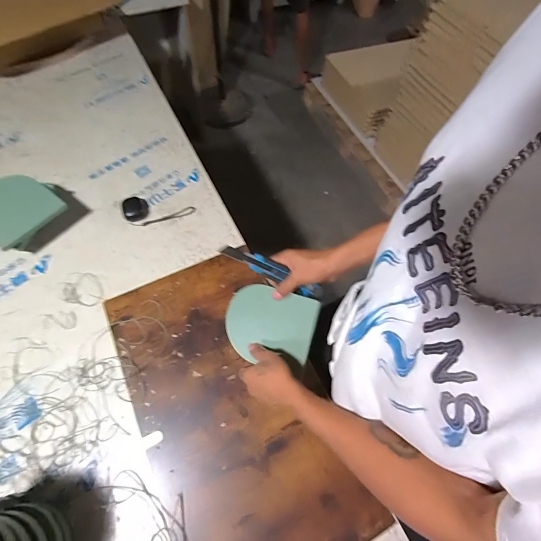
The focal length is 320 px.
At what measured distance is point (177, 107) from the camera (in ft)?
6.613

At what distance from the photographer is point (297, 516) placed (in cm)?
49.9

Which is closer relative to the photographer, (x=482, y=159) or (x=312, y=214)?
(x=482, y=159)

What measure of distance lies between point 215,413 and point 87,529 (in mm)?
243

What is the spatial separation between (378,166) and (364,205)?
0.261 metres

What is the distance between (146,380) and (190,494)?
0.663 ft

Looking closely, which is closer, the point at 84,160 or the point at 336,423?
the point at 336,423

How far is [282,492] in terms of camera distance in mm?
513

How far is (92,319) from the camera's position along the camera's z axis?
63.0cm

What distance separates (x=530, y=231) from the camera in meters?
0.178

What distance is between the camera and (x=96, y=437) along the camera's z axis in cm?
54.0

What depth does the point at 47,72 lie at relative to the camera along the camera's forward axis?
1002 millimetres

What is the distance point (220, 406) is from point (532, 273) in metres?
0.522

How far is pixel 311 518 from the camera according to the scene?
49.5 cm

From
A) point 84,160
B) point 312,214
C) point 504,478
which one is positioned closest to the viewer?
point 504,478

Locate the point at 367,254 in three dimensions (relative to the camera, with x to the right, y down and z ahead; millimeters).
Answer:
(155, -26, 506)

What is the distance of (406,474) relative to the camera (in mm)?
340

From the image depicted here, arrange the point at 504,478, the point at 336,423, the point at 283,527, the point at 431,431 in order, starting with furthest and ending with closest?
the point at 283,527, the point at 336,423, the point at 431,431, the point at 504,478

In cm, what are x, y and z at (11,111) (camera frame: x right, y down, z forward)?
(-74.2, -45.6, 90.4)

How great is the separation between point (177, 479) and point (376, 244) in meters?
0.499

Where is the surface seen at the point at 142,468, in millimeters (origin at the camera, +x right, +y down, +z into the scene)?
(-213, 329, 525)

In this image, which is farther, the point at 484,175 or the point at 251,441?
the point at 251,441

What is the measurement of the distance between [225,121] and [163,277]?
1752 millimetres
